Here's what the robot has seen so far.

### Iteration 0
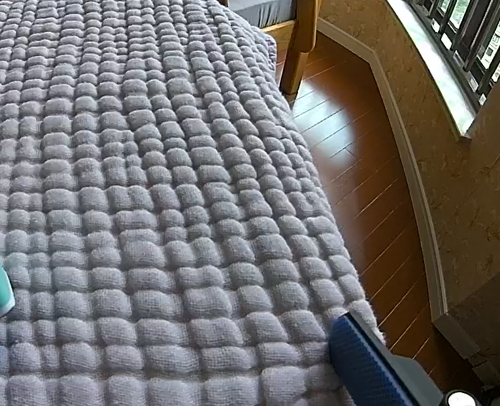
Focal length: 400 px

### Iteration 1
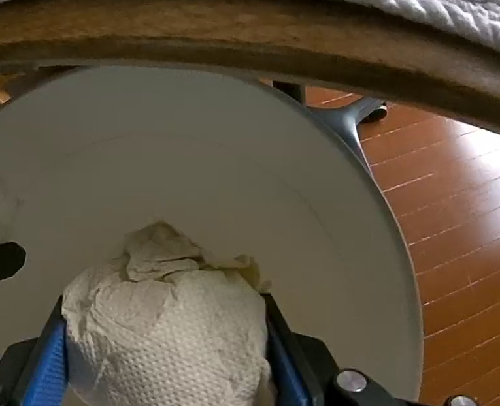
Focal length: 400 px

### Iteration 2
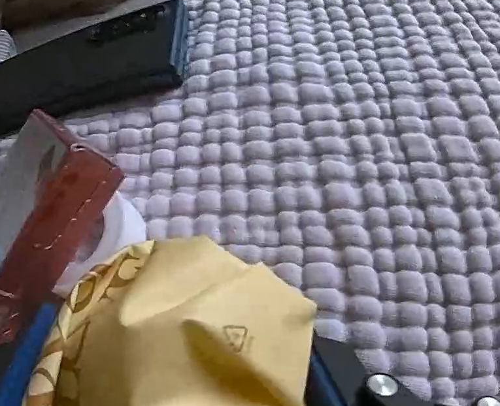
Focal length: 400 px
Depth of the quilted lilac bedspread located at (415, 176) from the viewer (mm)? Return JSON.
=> {"answer_mm": 148}
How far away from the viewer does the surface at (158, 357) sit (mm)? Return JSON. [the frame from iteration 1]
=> {"answer_mm": 90}
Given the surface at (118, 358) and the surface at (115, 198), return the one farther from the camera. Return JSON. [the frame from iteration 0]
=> {"answer": "surface at (115, 198)"}
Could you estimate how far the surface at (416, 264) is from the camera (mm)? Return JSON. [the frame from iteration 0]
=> {"answer_mm": 1208}
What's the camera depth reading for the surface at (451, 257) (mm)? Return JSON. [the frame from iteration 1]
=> {"answer_mm": 931}
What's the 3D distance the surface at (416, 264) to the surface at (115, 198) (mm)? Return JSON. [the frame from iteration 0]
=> {"answer_mm": 1233}
